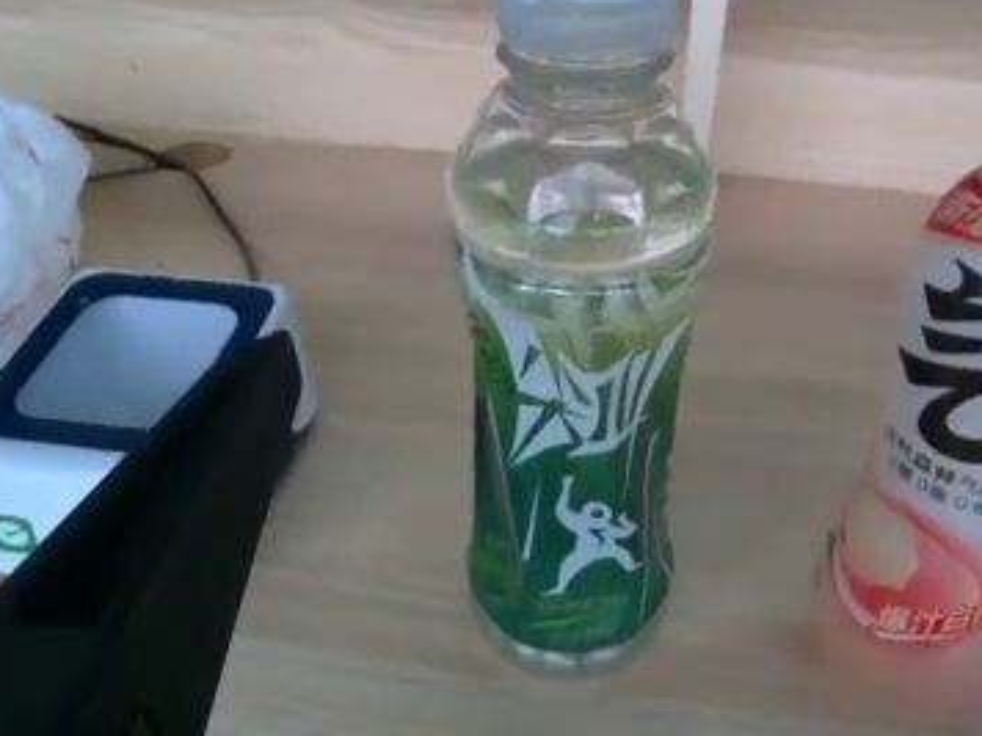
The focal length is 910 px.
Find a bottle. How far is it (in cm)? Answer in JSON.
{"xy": [577, 177], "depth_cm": 19.5}
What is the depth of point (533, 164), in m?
0.196
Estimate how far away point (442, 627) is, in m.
0.331
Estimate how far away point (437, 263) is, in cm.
52.3
